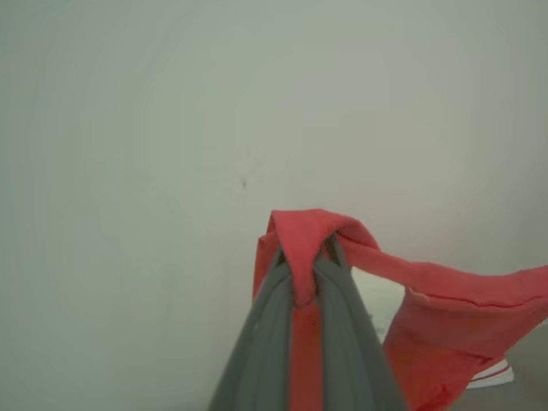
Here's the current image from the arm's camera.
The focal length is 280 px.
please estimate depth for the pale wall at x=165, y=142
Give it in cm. About 27.8 cm
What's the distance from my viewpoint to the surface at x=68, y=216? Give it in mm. About 275 mm
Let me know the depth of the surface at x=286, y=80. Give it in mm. About 290 mm
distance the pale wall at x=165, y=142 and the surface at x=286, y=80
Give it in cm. About 13.7 cm
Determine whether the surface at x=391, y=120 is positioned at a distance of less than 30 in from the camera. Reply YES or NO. YES
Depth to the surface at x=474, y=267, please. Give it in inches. About 17.0 in
